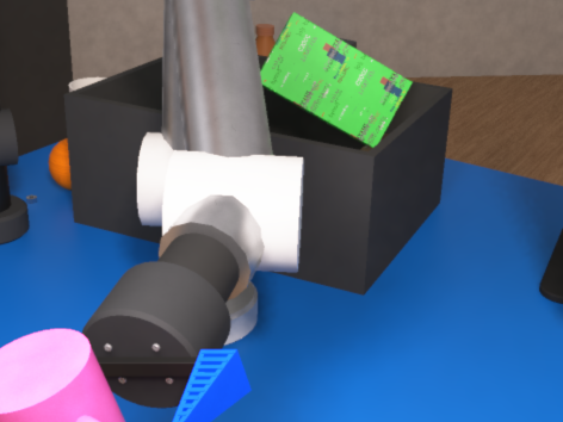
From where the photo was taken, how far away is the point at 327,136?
129.1 centimetres

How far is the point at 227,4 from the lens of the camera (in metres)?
0.774

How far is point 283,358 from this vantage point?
0.897 metres

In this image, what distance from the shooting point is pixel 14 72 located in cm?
169.9

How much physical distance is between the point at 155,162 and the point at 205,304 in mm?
303

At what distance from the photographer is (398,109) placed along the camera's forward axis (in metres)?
1.225

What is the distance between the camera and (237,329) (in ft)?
2.998

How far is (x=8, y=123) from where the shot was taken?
1.073 m

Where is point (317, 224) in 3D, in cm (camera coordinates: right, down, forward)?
(4.1, 1.6, 100.8)

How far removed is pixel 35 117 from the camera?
1.769 meters

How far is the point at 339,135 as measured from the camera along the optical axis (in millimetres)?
1282

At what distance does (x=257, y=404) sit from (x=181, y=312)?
0.965ft

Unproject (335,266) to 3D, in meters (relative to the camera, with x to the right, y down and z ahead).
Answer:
(0.062, 0.064, 1.018)

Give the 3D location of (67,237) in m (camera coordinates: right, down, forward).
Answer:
(-0.263, 0.033, 1.131)
